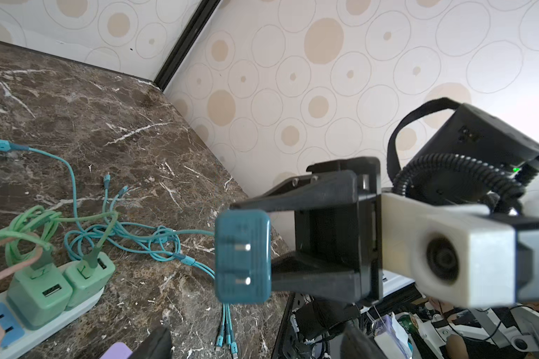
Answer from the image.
Q: On the horizontal interval spanning the centers of the purple power strip at (118, 352) and the white power strip at (34, 337), which end, right or left, is the white power strip at (34, 337) at? Answer in JSON.
A: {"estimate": "left"}
Q: Someone behind the camera is looking at the white power strip at (34, 337). Which way should they turn their head to see the purple power strip at (118, 352), left or right? Answer in JSON.
A: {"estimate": "right"}
